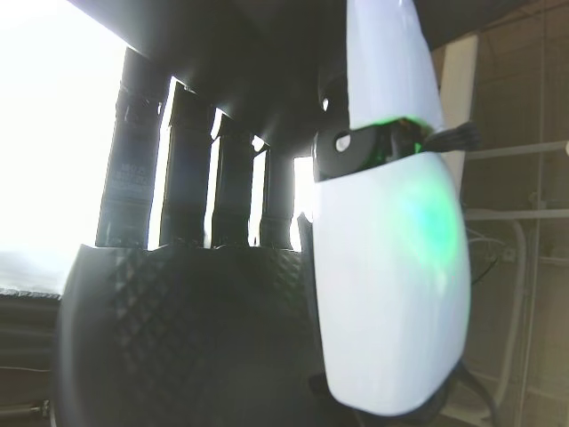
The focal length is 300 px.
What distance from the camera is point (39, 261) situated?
349 millimetres

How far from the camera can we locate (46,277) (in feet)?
1.177

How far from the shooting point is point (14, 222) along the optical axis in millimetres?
325

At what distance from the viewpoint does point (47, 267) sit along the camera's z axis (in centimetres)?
35.7
